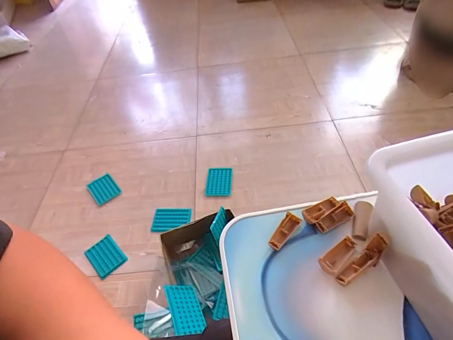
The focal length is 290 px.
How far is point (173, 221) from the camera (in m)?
0.961
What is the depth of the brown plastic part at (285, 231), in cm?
34.3
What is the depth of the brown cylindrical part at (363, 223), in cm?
33.9
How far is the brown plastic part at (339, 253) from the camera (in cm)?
32.1
